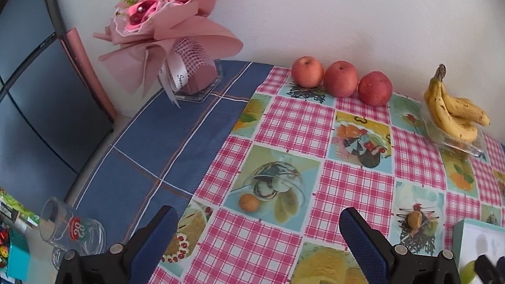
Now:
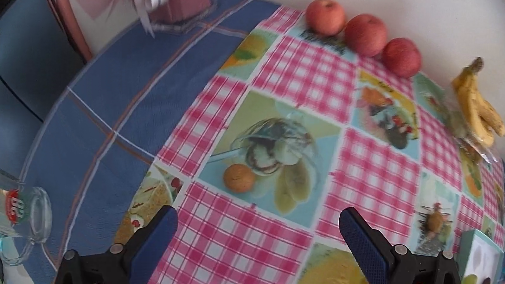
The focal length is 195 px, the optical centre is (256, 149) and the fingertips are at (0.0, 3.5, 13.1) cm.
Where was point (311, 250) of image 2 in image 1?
[302, 247]
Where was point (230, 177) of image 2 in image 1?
[242, 202]
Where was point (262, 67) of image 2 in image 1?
[261, 126]
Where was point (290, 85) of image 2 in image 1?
[281, 136]
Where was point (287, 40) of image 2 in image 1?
[279, 99]
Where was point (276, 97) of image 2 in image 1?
[271, 147]
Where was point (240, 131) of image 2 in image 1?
[249, 173]
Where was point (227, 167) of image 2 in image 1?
[241, 196]
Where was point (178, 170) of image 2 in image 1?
[209, 202]
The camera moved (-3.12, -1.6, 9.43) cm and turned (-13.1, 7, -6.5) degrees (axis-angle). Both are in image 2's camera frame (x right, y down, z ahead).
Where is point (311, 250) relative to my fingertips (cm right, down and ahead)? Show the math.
Same point in image 1: (302, 247)
Lens distortion: large, but it has little effect on this depth
Without the rotation = (302, 247) rotated by (13.1, -7, 6.5) degrees = (267, 198)
Disparity in y = 198 - 250 = -52 px
Pixels from centre = 198 - 149 = 49 px
Depth = (focal length * move down - pixels from centre * move ahead) / disparity = (195 * (-1.6) - 49 * 9.43) / (-52) = (-312 - 462.07) / (-52) = -774.07 / (-52) = 14.9 cm
Right of the camera ≈ 4.8 cm
Down from the camera ≈ 8.8 cm
From the fingertips = (right, down, depth) - fingertips = (4.8, 8.8, 14.9) - (0.0, 3.5, 13.1) = (4.8, 5.3, 1.8) cm
Between the fingers? no
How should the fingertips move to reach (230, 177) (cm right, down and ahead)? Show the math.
Same point in image 1: (242, 202)
Lens distortion: small
Without the rotation = (242, 202) rotated by (13.1, -7, 6.5) degrees = (215, 154)
Disparity in y = 154 - 177 = -23 px
Pixels from centre = 154 - 149 = 5 px
Depth = (focal length * move down - pixels from centre * move ahead) / disparity = (195 * (-1.6) - 5 * 9.43) / (-23) = (-312 - 47.15) / (-23) = -359.15 / (-23) = 15.6 cm
Right of the camera = (x - centre x) * depth / focal length = (230 - 256) * 15.6 / 195 = -2.1 cm
Down from the camera = (y - centre y) * depth / focal length = (177 - 149) * 15.6 / 195 = 2.2 cm
From the fingertips = (right, down, depth) - fingertips = (-2.1, 2.2, 15.6) - (0.0, 3.5, 13.1) = (-2.1, -1.3, 2.5) cm
Between the fingers? no
